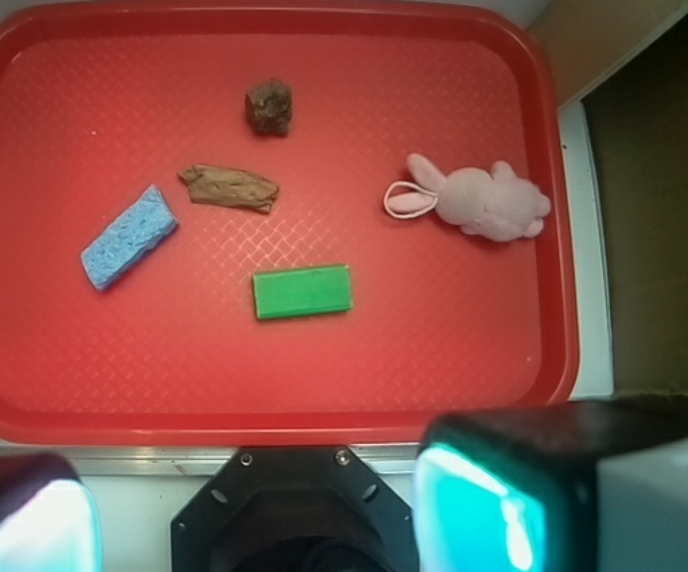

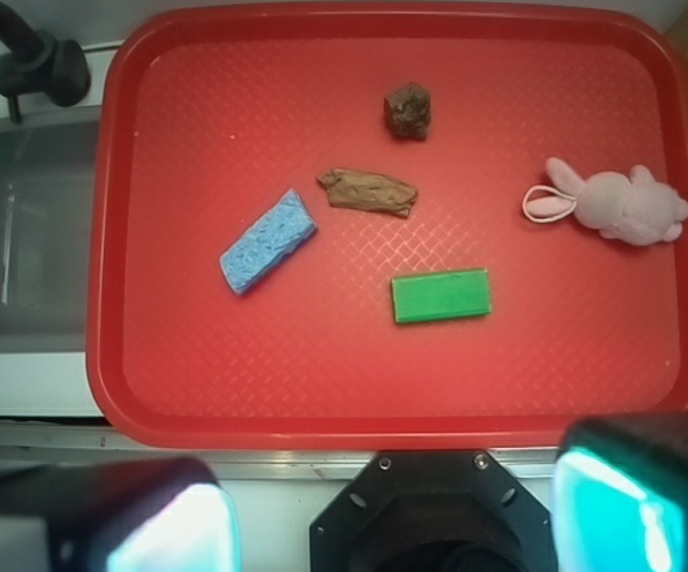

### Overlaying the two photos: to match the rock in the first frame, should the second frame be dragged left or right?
Left.

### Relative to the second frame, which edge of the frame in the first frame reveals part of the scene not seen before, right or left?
Right.

